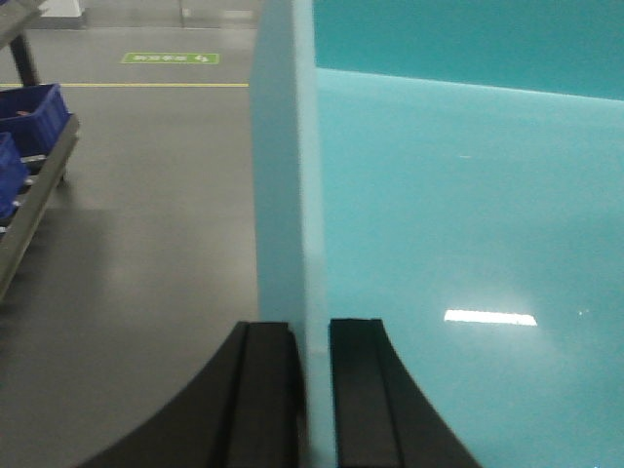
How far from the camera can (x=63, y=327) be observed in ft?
5.03

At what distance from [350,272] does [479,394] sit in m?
0.07

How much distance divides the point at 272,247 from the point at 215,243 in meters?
1.70

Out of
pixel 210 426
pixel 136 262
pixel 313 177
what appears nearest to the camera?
pixel 210 426

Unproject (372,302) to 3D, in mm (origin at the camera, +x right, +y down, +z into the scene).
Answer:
(30, 37, 198)

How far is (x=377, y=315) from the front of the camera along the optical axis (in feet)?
0.68

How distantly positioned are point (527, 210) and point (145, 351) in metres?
1.33

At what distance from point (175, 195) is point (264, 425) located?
2110 millimetres

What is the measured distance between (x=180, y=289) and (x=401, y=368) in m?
1.61

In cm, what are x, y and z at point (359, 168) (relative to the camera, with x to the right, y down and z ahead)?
(2.9, -2.2, 23.6)

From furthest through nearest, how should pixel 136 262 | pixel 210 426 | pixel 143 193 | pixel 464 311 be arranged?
pixel 143 193
pixel 136 262
pixel 464 311
pixel 210 426

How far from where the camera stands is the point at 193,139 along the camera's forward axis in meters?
2.64

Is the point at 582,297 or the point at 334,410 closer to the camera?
the point at 334,410

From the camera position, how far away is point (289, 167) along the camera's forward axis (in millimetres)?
135

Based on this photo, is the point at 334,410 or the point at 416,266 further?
the point at 416,266

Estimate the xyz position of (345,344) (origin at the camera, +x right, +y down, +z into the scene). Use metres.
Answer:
(0.009, 0.027, 0.098)

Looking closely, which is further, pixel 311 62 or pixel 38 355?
pixel 38 355

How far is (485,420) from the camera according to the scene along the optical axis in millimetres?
191

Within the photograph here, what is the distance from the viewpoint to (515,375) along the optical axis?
8.04 inches

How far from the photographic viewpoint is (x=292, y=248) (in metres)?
0.12

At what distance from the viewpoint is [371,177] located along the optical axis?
23.4 cm

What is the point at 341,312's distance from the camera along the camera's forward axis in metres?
0.21

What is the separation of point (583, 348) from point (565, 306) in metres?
0.02
